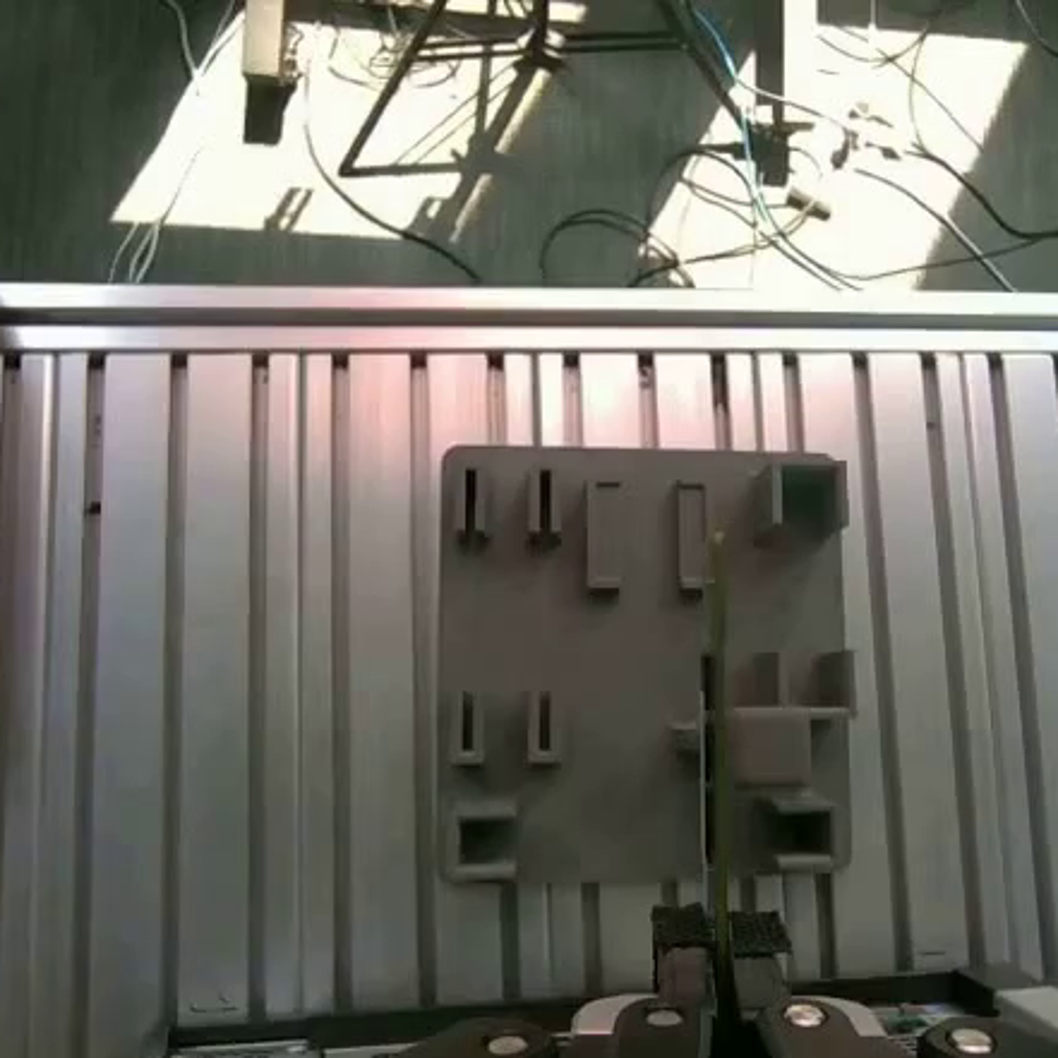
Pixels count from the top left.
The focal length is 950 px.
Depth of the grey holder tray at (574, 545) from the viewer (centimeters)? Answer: 48.2 cm
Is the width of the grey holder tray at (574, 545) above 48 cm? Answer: nope
